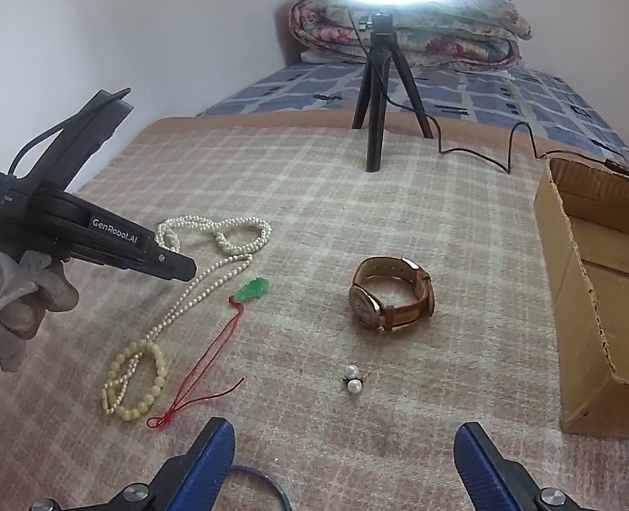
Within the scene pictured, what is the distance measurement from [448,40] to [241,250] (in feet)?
3.351

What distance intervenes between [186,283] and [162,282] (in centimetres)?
2.6

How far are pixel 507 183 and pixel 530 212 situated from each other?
6.1 centimetres

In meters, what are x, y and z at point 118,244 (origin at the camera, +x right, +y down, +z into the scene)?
(-0.121, -0.012, 0.197)

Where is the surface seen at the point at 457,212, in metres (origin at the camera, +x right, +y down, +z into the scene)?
(0.138, -0.046, 0.327)

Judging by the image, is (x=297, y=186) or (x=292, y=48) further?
(x=292, y=48)

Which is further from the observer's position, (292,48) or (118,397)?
(292,48)

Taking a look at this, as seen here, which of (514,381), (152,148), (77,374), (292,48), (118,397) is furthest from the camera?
(292,48)

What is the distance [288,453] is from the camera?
175 millimetres

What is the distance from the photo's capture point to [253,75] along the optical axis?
3.211 feet

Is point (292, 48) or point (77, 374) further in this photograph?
point (292, 48)

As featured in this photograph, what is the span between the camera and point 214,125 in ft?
1.984

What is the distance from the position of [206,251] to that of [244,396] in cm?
16.1

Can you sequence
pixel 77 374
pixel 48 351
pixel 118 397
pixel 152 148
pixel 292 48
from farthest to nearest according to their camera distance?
pixel 292 48 > pixel 152 148 > pixel 48 351 > pixel 77 374 > pixel 118 397

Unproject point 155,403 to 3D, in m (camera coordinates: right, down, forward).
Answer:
(-0.112, 0.095, 0.210)

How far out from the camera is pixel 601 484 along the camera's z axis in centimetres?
12.3

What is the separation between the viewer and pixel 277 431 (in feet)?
0.608

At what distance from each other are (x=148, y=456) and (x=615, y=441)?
0.997 ft

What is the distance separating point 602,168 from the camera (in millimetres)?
407

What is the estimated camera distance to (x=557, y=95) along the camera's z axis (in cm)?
84.9

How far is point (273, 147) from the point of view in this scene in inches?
19.11

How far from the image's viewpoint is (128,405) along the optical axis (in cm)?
21.0

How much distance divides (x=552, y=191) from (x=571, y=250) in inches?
3.19
